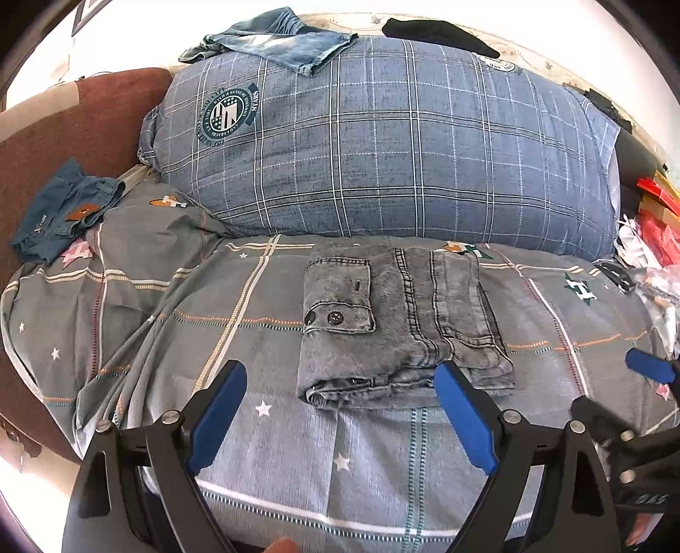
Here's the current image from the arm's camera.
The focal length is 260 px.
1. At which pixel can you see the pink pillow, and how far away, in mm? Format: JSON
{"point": null, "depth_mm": null}
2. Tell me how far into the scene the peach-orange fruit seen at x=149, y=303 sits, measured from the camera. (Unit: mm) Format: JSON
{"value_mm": null}
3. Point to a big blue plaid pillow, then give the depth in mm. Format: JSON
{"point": [382, 144], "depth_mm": 388}
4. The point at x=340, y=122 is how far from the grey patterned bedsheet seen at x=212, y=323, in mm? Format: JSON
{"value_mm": 372}
